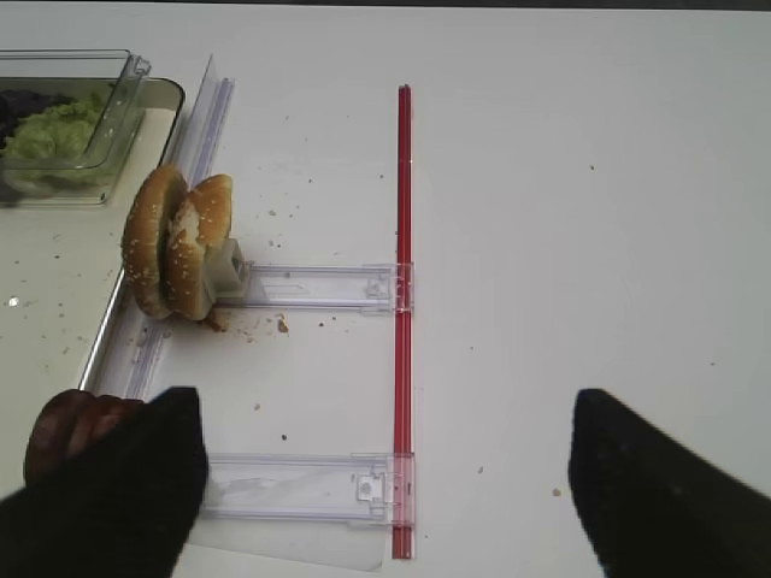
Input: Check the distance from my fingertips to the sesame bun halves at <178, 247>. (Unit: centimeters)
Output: ~24.6 cm
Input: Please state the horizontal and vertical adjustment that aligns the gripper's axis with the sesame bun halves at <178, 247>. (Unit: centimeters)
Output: left 11.6 cm; down 3.5 cm
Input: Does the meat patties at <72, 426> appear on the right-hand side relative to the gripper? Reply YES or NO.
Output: NO
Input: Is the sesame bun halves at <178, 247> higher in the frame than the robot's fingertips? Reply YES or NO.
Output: YES
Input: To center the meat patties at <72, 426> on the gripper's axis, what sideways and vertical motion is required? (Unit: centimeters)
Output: left 14.6 cm; down 9.4 cm
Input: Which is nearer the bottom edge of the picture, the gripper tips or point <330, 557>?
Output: point <330, 557>
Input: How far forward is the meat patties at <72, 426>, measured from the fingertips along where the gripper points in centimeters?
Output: ~13.1 cm
